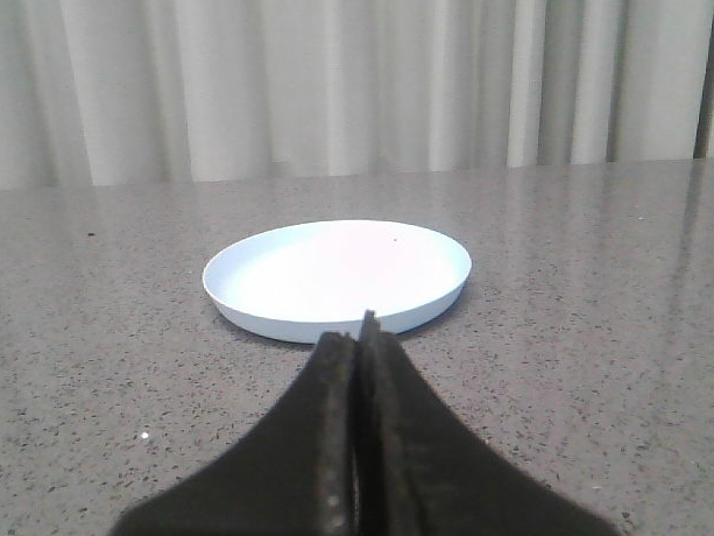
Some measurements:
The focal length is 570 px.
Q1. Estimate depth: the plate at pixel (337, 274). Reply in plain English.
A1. Close to 43.1 centimeters.

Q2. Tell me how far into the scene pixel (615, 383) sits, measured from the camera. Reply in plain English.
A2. Estimated at 28.6 centimeters.

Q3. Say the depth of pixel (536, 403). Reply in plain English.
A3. It's 27.5 centimeters away.

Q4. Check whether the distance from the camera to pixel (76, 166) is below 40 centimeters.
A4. No.

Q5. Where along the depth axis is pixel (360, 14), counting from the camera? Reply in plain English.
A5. Depth: 67.9 centimeters.

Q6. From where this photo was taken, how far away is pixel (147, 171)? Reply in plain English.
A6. It's roughly 75.0 centimeters from the lens.

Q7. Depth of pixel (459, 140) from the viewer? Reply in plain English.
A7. Roughly 73.6 centimeters.

